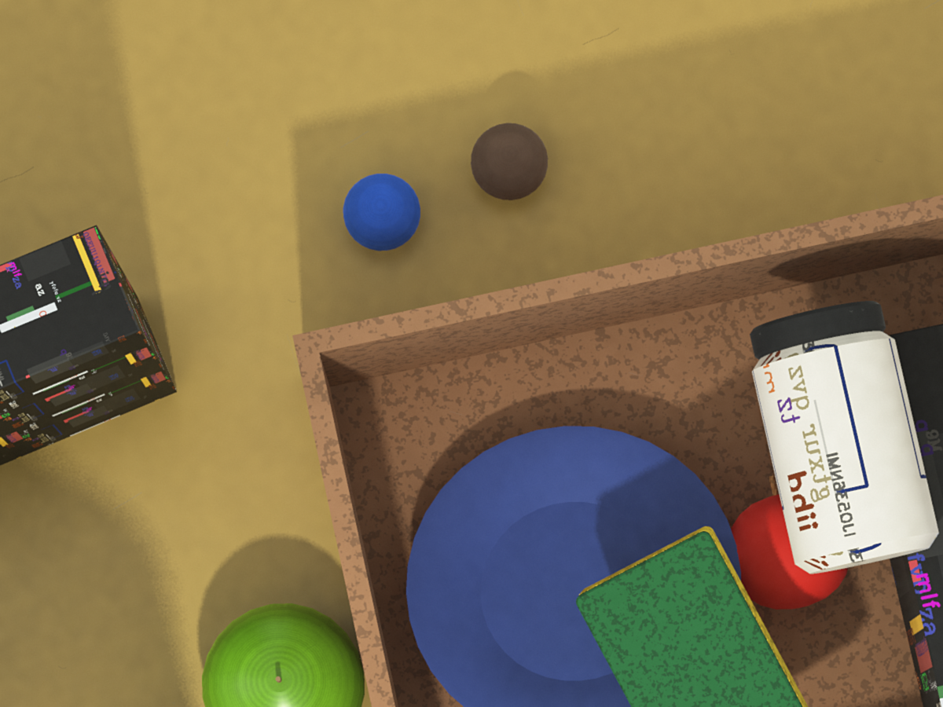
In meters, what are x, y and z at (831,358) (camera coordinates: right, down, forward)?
(0.172, 0.002, 1.738)

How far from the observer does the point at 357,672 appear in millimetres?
1802

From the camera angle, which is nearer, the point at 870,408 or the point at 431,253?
the point at 870,408

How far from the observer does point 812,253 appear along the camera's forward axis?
1787 mm

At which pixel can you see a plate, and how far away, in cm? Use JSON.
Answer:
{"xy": [539, 558], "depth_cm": 183.2}

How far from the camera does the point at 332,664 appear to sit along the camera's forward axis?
5.865 ft

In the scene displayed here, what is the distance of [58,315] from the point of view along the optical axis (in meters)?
1.679

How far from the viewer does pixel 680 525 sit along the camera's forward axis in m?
1.826

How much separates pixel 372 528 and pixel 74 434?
16.1cm

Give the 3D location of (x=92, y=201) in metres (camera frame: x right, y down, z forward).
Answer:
(-0.197, -0.079, 1.892)

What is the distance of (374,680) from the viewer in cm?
173.4

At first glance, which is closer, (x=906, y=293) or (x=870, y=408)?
(x=870, y=408)

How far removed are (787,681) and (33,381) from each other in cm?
38.8

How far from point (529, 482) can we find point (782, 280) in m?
0.165

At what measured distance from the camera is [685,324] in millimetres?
1878

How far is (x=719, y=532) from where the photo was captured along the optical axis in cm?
181.8

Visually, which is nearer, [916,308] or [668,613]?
[668,613]

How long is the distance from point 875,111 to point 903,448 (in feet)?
0.759
